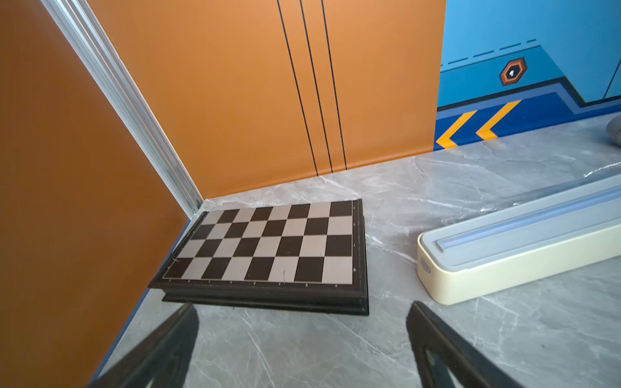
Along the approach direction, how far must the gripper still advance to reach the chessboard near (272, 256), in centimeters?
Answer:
17.1 cm more.
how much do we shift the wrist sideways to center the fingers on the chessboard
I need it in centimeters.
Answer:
Something like 4.4 cm left.
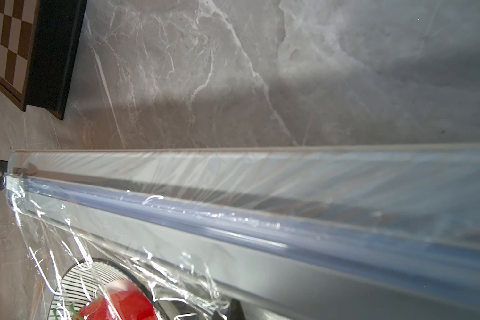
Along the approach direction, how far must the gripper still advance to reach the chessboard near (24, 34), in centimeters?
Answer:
22.9 cm more.
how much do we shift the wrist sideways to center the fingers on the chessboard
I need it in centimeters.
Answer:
Something like 23.6 cm left.
